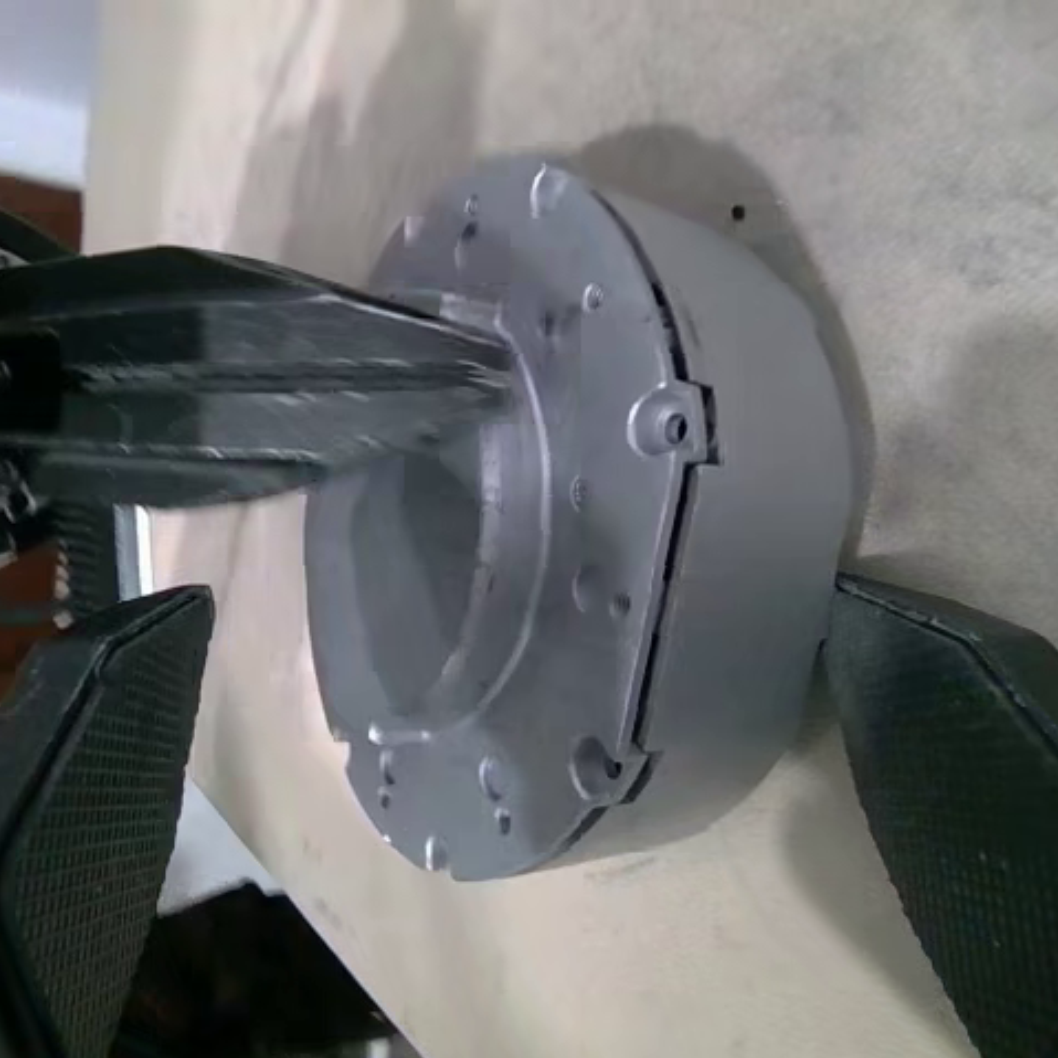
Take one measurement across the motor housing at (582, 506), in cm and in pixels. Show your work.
Real size ~ 8.0 cm
Edge pixels: (477, 880), (666, 213)
Size in the image = sqrt((666 - 477)**2 + (880 - 213)**2) = 693 px
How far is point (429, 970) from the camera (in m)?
0.196
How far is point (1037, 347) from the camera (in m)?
0.087
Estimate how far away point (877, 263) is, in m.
0.100
